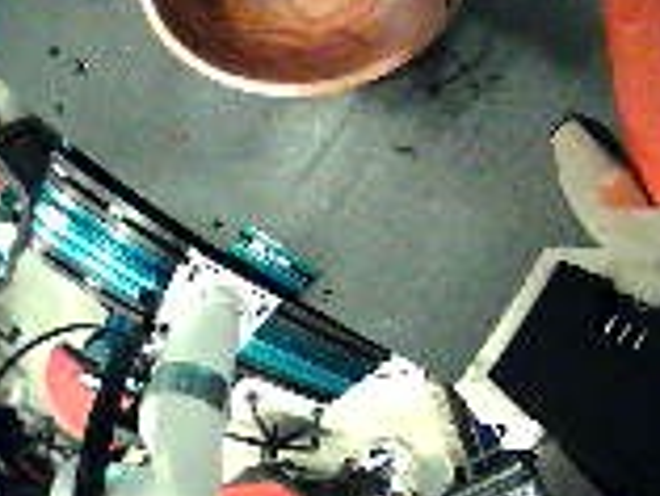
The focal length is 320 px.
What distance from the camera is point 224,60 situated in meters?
0.170

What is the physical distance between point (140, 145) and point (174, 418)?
0.262 m

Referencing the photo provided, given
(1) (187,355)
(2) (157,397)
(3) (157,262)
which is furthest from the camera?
(3) (157,262)

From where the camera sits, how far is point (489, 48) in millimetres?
231

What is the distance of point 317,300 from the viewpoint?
36.3 centimetres

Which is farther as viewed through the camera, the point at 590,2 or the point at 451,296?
the point at 451,296

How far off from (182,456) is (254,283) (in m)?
0.236

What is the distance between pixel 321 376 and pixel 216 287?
0.255m

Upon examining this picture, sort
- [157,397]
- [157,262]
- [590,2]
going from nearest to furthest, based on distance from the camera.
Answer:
[590,2]
[157,397]
[157,262]

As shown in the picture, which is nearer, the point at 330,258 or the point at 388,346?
the point at 330,258

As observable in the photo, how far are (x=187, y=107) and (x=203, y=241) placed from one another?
211 mm

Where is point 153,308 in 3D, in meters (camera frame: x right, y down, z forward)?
(-0.278, 0.088, 0.483)

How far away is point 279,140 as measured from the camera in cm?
27.8

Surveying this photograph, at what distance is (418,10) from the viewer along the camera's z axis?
16.4 centimetres

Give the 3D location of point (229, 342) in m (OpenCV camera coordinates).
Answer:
(-0.131, 0.117, 0.404)

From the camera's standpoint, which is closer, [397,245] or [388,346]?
[397,245]

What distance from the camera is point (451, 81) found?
0.248m

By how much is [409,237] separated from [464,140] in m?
0.110

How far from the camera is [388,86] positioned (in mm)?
254

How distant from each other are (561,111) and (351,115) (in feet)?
0.669

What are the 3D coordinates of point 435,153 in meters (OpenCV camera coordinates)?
(0.092, -0.088, 0.280)

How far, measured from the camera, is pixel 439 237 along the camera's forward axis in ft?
1.060

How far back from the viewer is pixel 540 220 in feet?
1.016
